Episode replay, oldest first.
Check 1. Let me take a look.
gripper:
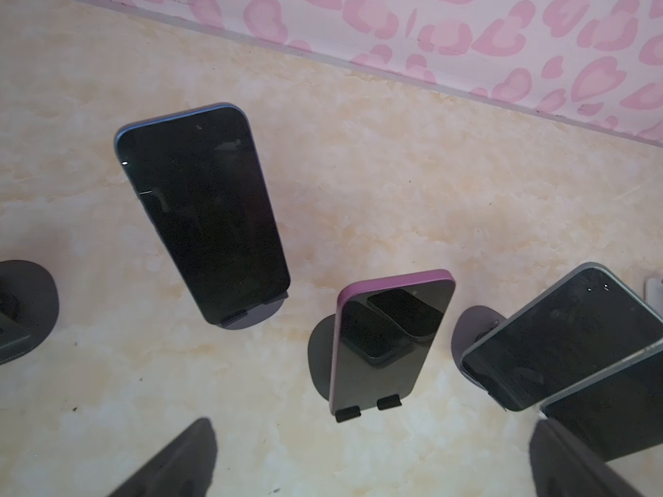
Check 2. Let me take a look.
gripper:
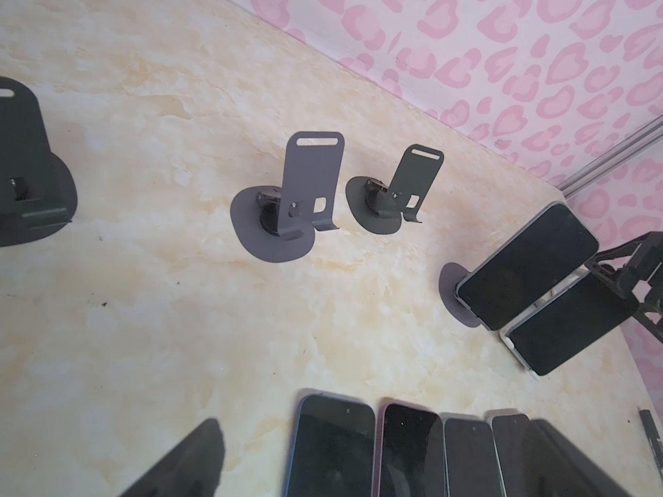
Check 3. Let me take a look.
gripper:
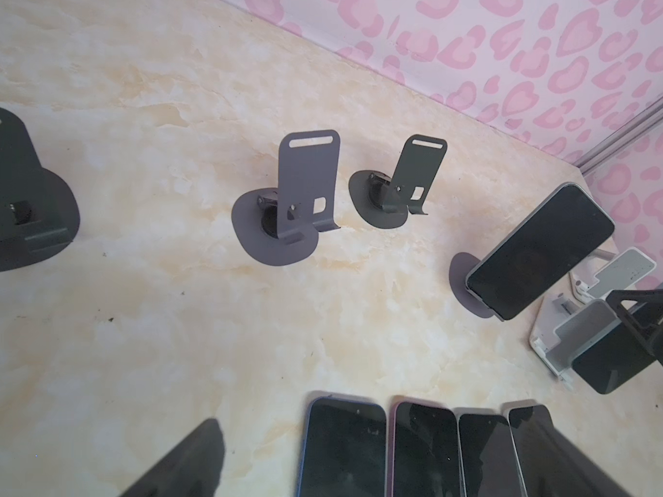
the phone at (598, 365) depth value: 0.319 m
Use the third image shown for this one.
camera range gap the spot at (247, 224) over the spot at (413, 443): 0.046 m
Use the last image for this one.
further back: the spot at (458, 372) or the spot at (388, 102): the spot at (388, 102)
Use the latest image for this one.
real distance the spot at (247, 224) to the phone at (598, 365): 0.396 m
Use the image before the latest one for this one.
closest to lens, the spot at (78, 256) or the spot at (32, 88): the spot at (78, 256)
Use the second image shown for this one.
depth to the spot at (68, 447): 0.208 m
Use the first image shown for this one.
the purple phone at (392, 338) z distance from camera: 0.206 m
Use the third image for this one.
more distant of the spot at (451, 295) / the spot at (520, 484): the spot at (451, 295)
